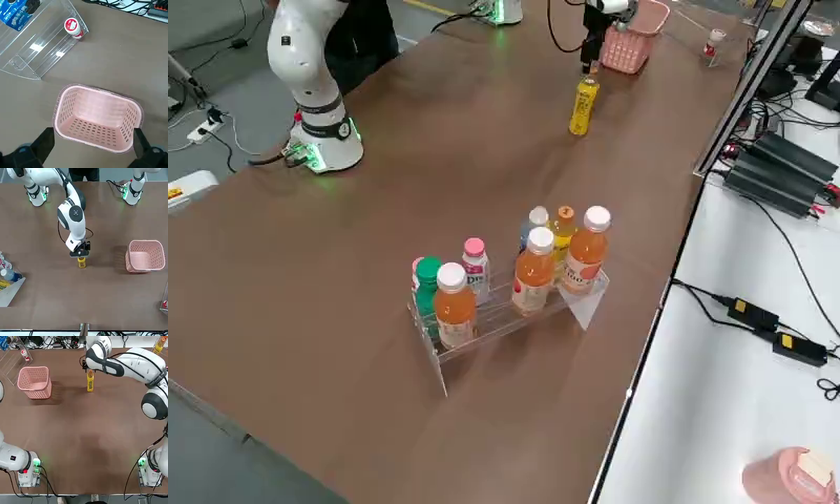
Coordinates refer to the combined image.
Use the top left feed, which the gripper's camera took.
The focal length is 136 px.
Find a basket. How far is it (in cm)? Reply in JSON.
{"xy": [70, 94], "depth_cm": 53.8}
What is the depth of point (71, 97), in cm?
56.6
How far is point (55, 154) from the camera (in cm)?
66.2
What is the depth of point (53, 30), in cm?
60.9
